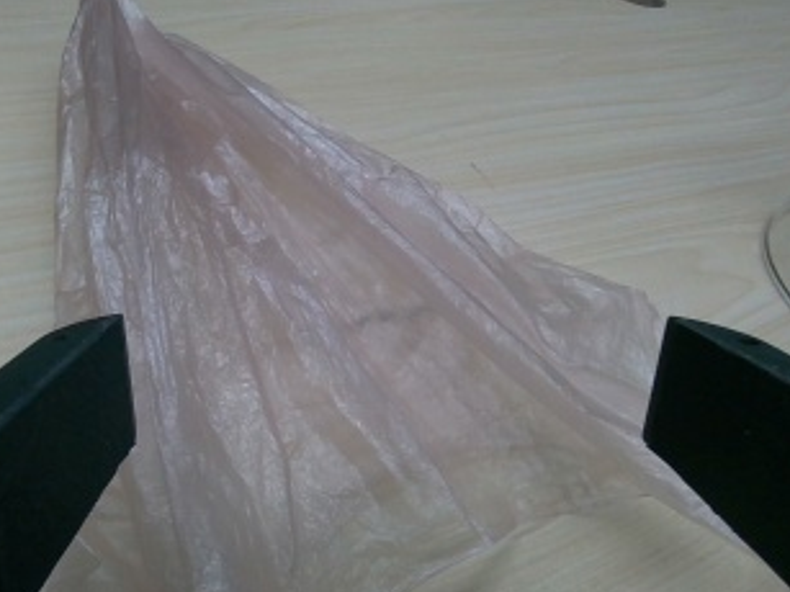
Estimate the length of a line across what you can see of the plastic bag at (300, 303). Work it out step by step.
Physical size ≈ 21.2 cm
Edge pixels: (57, 296), (654, 315)
Size in pixels = √((654 − 57)² + (315 − 296)²) = 597 px
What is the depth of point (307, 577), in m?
0.131
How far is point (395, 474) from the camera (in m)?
0.155
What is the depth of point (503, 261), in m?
0.219
